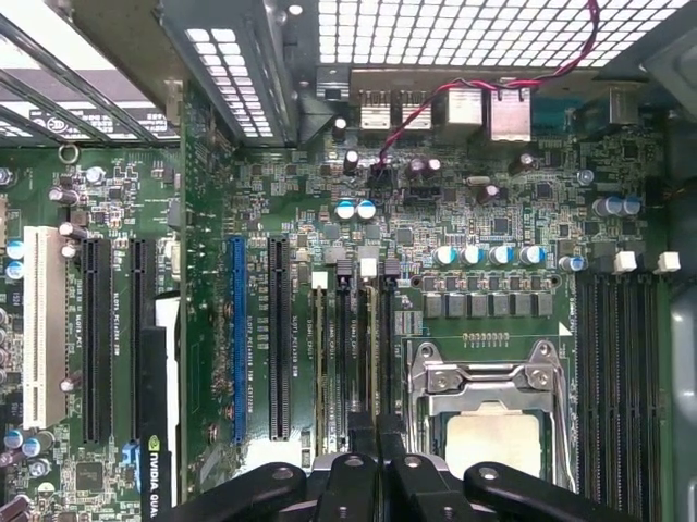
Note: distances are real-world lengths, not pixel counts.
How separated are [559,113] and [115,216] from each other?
0.21 m

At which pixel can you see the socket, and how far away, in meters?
[490,435], 0.194 meters

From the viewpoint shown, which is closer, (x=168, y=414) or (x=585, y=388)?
(x=168, y=414)

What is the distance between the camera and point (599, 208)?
202 millimetres

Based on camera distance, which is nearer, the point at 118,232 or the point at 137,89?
the point at 137,89

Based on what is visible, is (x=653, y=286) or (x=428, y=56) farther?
(x=653, y=286)

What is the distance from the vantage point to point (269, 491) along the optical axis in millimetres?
87

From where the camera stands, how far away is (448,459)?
19.3 cm

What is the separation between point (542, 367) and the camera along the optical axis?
0.20 metres

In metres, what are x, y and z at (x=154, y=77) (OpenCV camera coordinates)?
(-0.057, -0.057, 0.128)

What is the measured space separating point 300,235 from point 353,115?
60 mm

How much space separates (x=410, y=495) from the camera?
8.6 centimetres

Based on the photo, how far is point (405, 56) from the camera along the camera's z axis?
0.16m

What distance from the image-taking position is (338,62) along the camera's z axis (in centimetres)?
16.3

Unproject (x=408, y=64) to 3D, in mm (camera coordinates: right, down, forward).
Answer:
(24, -78, 166)

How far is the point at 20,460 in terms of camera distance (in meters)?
0.19

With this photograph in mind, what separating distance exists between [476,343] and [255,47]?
0.15 meters

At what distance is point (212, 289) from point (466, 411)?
12.4cm
